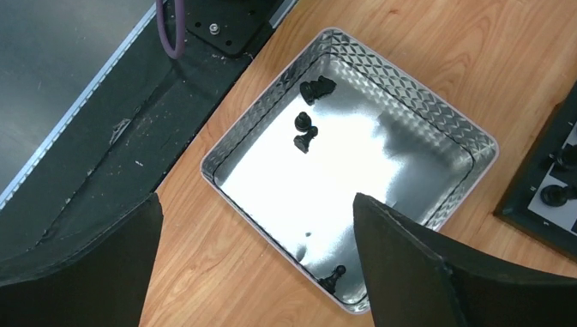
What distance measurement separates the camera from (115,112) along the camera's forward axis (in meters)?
0.36

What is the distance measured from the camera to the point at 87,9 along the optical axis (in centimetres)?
38.7

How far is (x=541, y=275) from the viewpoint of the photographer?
0.07 m

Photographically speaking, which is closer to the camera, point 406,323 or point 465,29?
point 406,323

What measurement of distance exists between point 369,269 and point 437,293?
4.9 cm

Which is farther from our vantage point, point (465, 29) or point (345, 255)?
point (465, 29)

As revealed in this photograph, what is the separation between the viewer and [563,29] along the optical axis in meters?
0.35

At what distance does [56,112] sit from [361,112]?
309mm

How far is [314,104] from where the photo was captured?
1.148 ft

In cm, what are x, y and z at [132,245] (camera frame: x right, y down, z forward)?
(-5.0, 2.6, 11.3)

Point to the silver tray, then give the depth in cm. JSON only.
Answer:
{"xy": [412, 87], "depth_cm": 31.1}

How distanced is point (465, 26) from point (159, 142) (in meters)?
0.31

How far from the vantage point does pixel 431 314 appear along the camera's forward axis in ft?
0.28

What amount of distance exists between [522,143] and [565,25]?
122 mm

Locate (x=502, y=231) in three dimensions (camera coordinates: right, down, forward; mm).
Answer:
(177, 56, 321)

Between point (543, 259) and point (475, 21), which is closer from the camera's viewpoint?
point (543, 259)

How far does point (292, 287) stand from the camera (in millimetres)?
319

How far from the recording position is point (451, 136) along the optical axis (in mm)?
331
